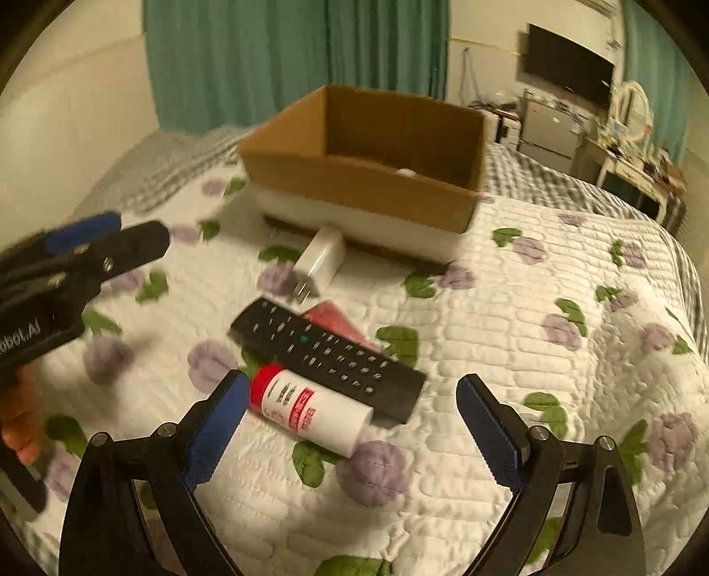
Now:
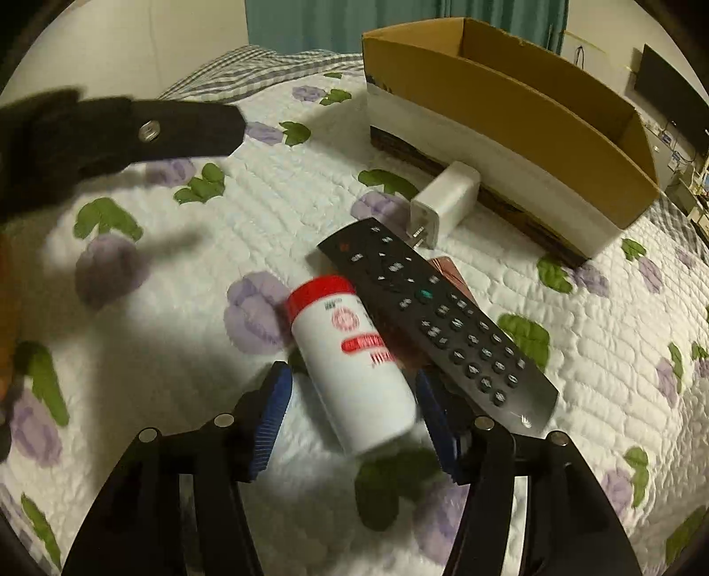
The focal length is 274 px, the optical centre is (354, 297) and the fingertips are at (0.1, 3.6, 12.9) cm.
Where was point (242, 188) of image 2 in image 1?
[180, 285]
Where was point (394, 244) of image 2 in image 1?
[278, 311]
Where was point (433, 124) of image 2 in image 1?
[300, 205]
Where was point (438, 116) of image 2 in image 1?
[301, 199]
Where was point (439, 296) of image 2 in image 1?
[314, 336]
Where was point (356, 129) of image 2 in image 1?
[253, 214]
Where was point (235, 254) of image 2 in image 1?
[186, 333]
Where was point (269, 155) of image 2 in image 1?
[193, 253]
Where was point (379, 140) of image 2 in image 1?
[271, 220]
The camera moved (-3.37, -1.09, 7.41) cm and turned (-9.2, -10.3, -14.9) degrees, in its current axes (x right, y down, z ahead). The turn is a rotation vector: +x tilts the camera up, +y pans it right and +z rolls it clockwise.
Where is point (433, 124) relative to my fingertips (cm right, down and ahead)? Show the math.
In image 1: (300, 205)
Lens distortion: too large to triangulate
Depth by eye ≈ 15.7 cm
Right of the camera ≈ 5.5 cm
Down from the camera ≈ -12.1 cm
Offset = (right, down, depth) - fingertips = (5.5, -12.1, 15.7) - (0.1, 3.6, 12.9) = (5.4, -15.7, 2.8) cm
If I closed now, would that point be between the fingertips? no
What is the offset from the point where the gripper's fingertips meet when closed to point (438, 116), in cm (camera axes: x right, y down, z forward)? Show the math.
In image 1: (301, 199)
Lens distortion: too large to triangulate
Depth by eye ≈ 14.9 cm
Right of the camera ≈ 5.6 cm
Down from the camera ≈ -12.3 cm
Offset = (right, down, depth) - fingertips = (5.6, -12.3, 14.9) - (0.1, 3.6, 12.9) = (5.5, -15.9, 2.0) cm
If I closed now, would that point be between the fingertips? no
